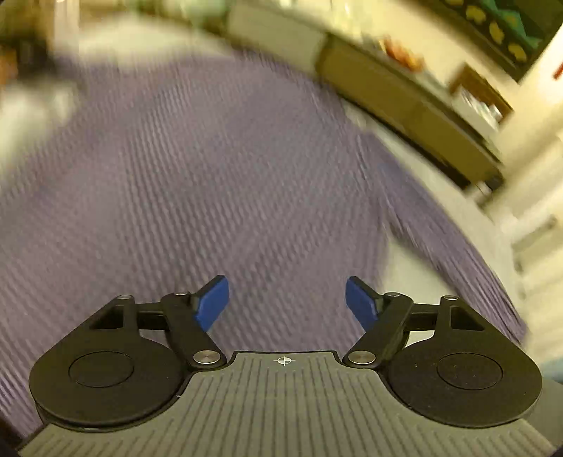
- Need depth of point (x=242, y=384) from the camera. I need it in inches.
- ~2.1 inches
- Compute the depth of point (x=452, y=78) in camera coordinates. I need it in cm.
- ~108.3 centimeters
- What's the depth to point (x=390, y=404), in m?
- ~0.047 meters
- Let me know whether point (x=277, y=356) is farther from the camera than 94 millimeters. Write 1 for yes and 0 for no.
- 0
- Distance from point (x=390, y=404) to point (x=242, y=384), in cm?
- ~3.4 centimeters
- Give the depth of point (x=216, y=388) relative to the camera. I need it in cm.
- ~5.2 centimeters
